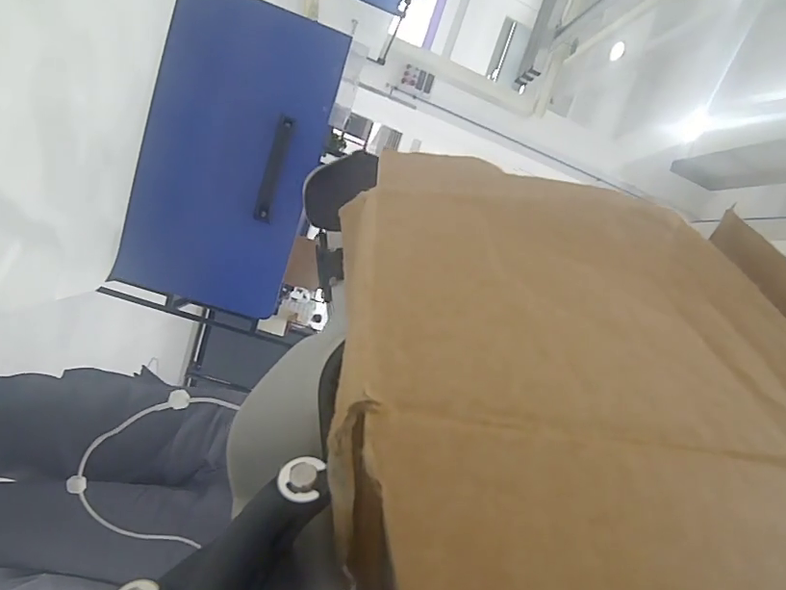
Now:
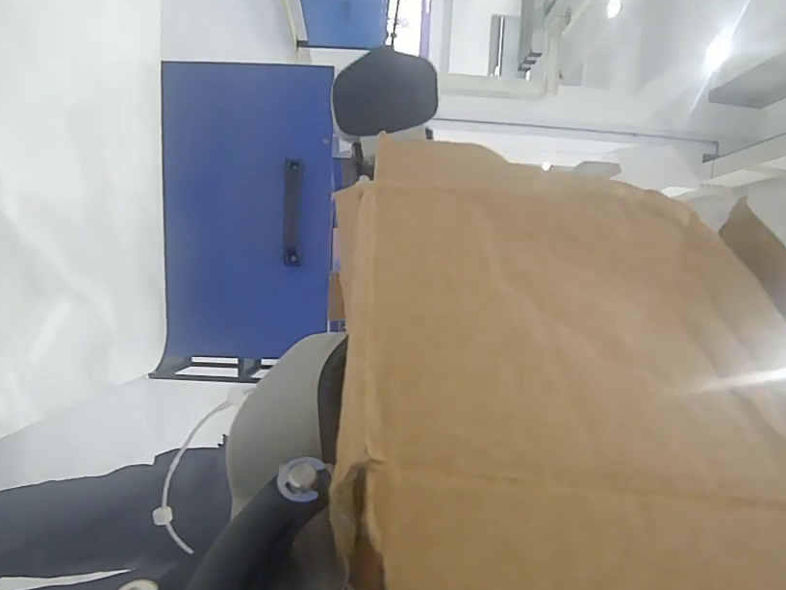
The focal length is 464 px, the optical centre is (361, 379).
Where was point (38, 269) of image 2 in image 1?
[12, 168]
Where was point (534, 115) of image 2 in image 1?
[517, 130]
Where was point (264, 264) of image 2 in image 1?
[232, 212]
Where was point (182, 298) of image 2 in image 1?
[140, 223]
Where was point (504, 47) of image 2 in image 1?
[508, 54]
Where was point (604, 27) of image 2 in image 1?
[603, 67]
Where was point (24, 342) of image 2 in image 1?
out of view
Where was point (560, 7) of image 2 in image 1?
[570, 34]
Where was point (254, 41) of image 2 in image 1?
out of view
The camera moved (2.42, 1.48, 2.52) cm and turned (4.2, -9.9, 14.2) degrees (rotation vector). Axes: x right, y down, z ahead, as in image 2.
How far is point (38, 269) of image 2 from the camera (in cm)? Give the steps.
Same point in image 1: (12, 168)
Lens distortion: too large to triangulate
Estimated depth ≈ 31.8 cm
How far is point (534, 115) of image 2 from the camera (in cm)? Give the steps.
Same point in image 1: (517, 130)
Lens distortion: small
Without the rotation = (517, 130) rotated by (-4.2, 9.9, -14.2) degrees = (538, 117)
Parallax in x = 538 - 534 = 4 px, too small to triangulate
Estimated depth ≈ 531.3 cm
